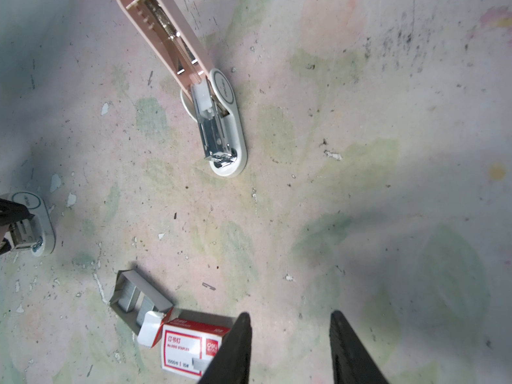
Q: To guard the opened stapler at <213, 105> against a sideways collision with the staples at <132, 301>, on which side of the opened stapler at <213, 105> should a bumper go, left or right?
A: Left.
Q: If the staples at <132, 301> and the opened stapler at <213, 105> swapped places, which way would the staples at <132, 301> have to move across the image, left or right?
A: Right.
